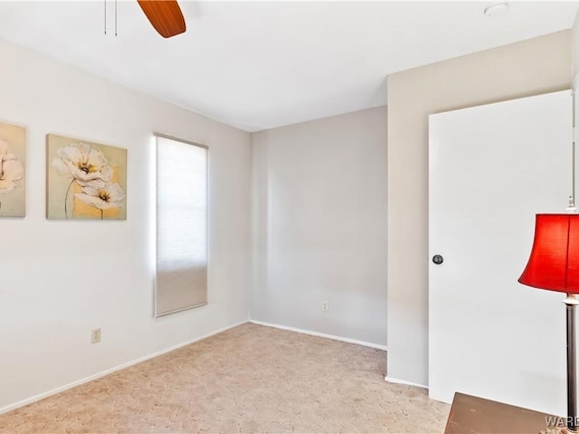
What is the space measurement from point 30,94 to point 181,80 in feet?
3.49

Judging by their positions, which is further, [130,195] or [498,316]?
[130,195]

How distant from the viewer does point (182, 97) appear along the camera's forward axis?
10.2 ft

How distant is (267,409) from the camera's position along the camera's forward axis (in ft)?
7.32

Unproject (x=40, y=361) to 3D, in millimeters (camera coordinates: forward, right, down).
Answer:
(2278, -1739, 1008)

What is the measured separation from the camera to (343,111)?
3.57m

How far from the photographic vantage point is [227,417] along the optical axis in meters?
2.13

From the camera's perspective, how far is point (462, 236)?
2.27m

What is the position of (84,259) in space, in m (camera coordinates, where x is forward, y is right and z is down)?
(2.55, -1.59, 0.33)

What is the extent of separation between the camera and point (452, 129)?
232 cm

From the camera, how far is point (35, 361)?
7.39 ft

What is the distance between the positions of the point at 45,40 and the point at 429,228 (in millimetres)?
2864

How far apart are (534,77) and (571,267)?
5.57ft

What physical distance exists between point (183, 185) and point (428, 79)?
2.39m

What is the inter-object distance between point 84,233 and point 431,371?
9.04ft

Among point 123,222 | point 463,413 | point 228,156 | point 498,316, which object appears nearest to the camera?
point 463,413

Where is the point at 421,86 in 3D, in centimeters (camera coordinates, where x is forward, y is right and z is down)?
(253, 98, -96)

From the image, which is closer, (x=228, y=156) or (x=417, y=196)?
(x=417, y=196)

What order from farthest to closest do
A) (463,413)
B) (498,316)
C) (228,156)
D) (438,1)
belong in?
1. (228,156)
2. (498,316)
3. (438,1)
4. (463,413)

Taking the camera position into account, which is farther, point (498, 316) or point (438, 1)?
point (498, 316)

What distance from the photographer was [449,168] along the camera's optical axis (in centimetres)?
232

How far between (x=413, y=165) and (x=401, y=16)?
1.02 meters

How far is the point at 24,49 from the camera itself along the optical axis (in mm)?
2217
